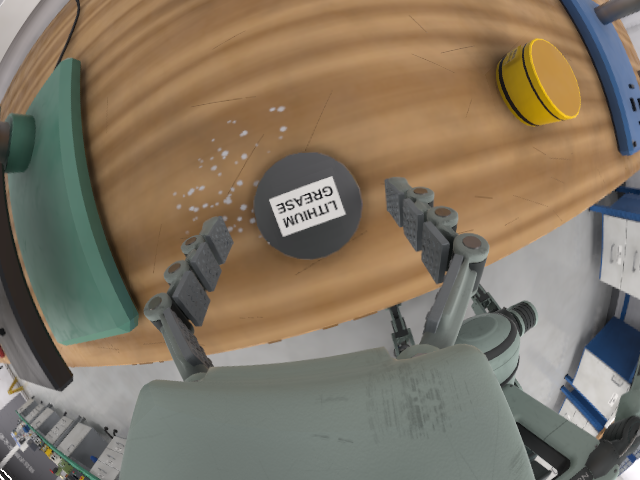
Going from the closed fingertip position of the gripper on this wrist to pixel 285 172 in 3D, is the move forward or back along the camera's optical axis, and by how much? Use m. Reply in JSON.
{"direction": "forward", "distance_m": 0.026}

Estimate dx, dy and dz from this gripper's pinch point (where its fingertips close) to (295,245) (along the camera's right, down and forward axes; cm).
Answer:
(-0.9, 1.9, 3.7)

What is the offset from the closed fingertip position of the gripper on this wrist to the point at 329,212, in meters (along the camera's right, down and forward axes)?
(0.017, -0.005, 0.031)

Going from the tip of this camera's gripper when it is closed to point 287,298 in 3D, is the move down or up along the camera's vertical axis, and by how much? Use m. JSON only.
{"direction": "down", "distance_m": 0.066}

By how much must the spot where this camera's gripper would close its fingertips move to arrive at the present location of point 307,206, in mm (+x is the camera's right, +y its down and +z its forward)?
(0, -10, 30)

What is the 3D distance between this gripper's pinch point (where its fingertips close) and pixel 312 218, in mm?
32

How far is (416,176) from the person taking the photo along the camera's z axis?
183mm

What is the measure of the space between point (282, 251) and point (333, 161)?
78 millimetres

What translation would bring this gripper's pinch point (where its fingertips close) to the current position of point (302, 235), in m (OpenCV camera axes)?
(-0.004, 0.012, 0.035)

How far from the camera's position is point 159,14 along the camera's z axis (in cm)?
14.5

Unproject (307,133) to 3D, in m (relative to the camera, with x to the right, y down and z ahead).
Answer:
(-0.010, -0.083, 0.178)

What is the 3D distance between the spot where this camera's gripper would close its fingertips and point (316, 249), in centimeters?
4.4

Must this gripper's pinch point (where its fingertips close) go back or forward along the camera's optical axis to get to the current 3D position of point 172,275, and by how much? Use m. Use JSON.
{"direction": "back", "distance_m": 0.046}

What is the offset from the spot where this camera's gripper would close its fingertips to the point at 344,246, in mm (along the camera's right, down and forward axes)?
(29, 20, 48)

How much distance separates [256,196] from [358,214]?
0.078 meters

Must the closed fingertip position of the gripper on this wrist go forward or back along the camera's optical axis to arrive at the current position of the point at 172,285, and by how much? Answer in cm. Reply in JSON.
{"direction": "back", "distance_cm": 5.0}

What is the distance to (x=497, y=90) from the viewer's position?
0.531 feet

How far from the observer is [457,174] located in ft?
0.596

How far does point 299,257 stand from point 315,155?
3.07 inches

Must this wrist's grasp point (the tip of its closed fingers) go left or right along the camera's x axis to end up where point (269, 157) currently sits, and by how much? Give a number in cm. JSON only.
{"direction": "left", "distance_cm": 3.0}
